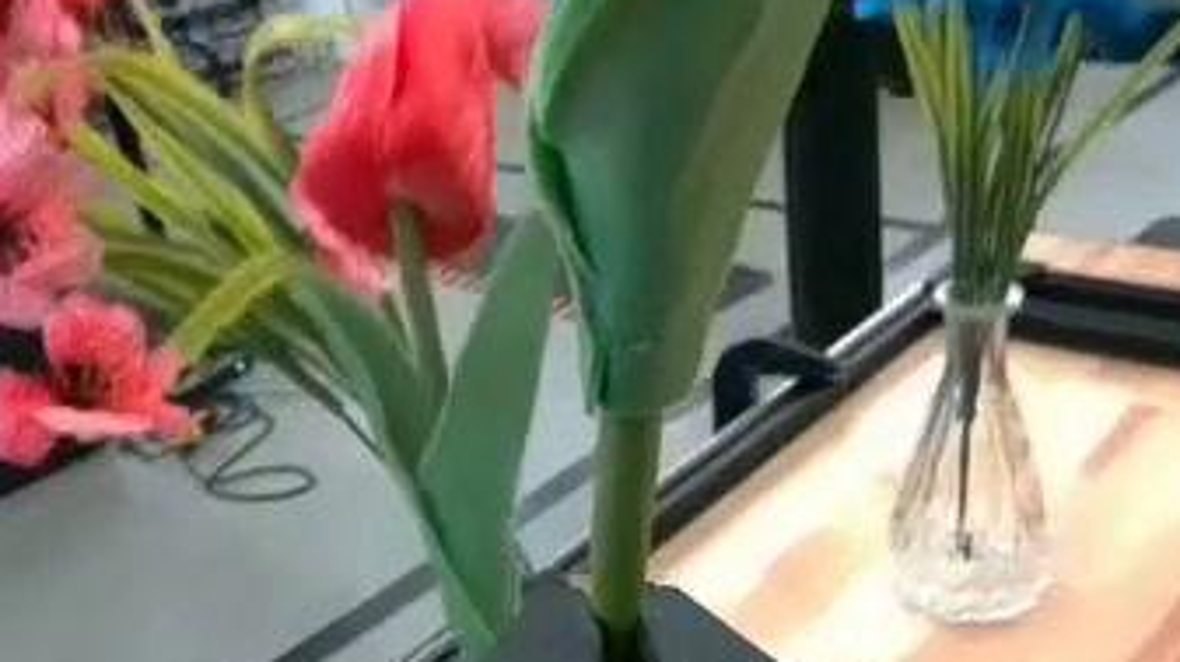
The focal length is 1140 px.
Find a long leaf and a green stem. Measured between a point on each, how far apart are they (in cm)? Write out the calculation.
Long leaf: pixel (470, 471), depth ≈ 19.1 cm
Green stem: pixel (414, 281), depth ≈ 19.0 cm
Gap across the image ≈ 3.3 cm
Depth gap = 19.1 - 19.0 = 0.1 cm
Distance = sqrt(gap across the image^2 + depth gap^2) = sqrt(3.3^2 + 0.1^2) = 3.3 cm
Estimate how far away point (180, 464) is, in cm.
258.8
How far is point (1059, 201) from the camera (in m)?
3.07
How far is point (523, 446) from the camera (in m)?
0.19
